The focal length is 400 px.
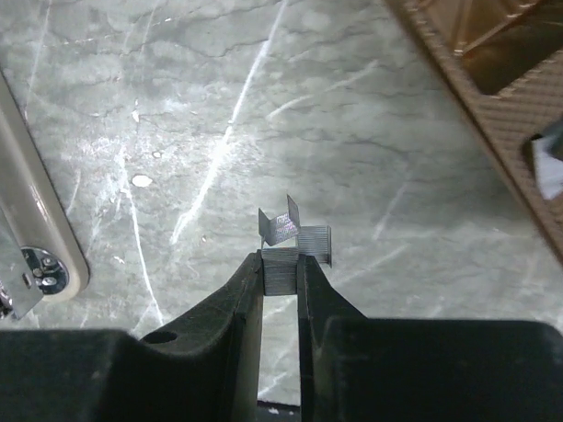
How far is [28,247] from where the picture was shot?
7.28 inches

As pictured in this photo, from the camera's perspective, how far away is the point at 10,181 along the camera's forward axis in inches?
6.91

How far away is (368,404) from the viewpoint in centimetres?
3.0

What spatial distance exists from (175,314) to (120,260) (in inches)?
1.59

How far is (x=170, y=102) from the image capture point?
0.161 meters

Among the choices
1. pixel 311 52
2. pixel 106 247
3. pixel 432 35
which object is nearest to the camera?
pixel 432 35

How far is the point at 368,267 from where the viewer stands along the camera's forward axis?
186mm

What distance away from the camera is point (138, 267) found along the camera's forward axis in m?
0.201

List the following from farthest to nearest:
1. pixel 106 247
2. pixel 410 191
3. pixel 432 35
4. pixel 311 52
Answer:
pixel 106 247
pixel 410 191
pixel 311 52
pixel 432 35

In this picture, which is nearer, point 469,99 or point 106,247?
point 469,99

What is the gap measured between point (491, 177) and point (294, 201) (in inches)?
3.24

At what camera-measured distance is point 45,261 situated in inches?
7.53

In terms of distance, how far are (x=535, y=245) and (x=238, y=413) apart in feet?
0.510

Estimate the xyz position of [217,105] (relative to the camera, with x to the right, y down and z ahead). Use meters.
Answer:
(-0.025, -0.042, 0.159)

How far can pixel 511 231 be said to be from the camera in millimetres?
170

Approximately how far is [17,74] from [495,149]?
17.7 centimetres

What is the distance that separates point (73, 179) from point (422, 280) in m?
0.167

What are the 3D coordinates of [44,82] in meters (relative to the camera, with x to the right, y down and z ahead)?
(-0.095, -0.051, 0.163)

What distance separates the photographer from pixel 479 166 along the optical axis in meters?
0.158

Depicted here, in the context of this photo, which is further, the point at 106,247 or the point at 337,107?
the point at 106,247

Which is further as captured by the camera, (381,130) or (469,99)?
(381,130)

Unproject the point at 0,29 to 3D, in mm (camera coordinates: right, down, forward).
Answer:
(-107, -69, 155)

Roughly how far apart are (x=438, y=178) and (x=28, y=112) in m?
0.172
